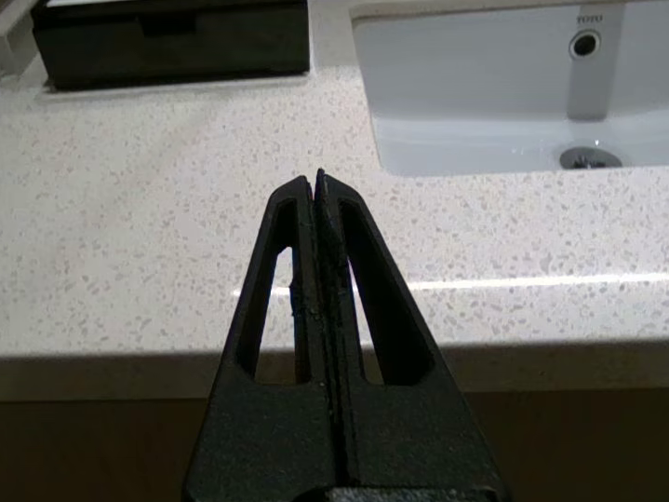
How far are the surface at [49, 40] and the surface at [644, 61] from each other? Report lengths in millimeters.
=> 584 millimeters
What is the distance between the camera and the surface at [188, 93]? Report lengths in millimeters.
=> 467 millimeters
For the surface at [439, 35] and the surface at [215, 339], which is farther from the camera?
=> the surface at [439, 35]
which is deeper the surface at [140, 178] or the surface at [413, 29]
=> the surface at [413, 29]
